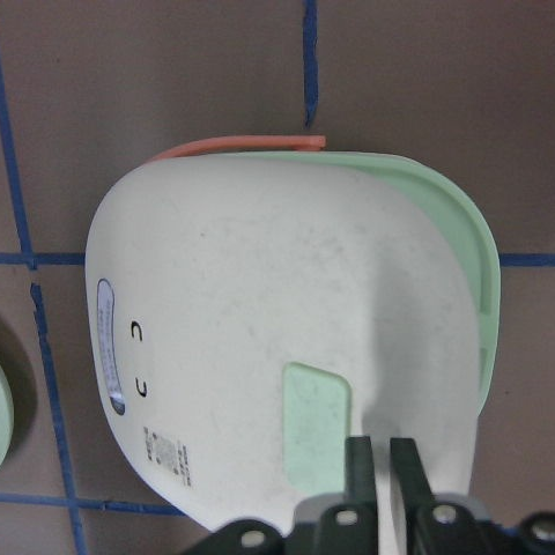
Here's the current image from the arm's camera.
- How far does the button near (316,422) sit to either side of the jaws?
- 2cm to the left
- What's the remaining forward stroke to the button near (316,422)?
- 4cm
